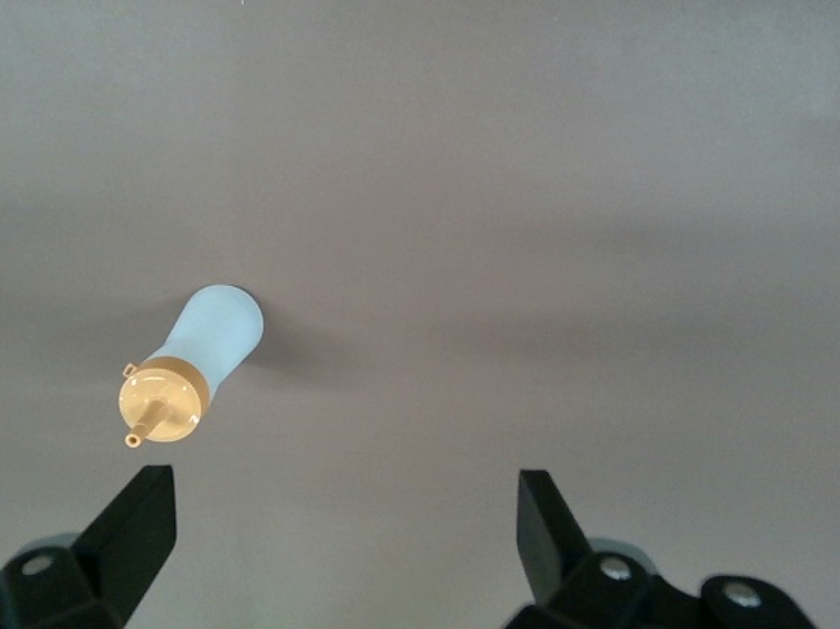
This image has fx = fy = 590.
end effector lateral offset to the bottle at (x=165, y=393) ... left 128 mm
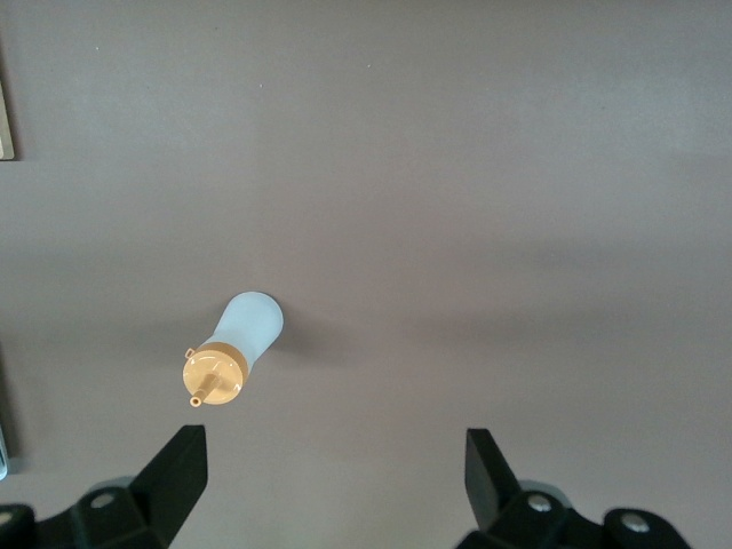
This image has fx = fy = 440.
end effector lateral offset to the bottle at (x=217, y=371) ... left 118 mm
